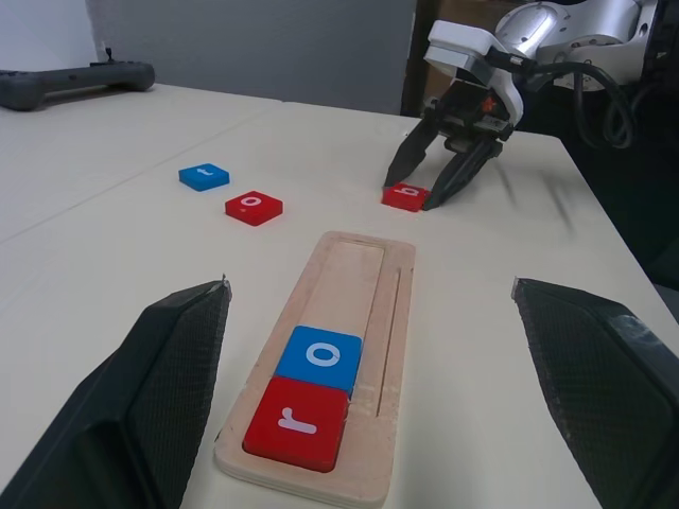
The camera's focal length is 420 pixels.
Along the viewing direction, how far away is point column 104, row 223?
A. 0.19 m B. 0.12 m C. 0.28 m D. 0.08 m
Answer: C
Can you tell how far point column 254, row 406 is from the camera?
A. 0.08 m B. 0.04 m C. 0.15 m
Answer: C
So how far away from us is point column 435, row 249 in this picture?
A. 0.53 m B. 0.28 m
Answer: B
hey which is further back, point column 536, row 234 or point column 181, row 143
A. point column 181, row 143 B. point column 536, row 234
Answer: A
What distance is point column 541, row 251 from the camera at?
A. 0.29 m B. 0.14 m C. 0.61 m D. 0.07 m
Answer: A
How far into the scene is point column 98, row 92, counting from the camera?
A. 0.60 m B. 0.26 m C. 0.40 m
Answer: A
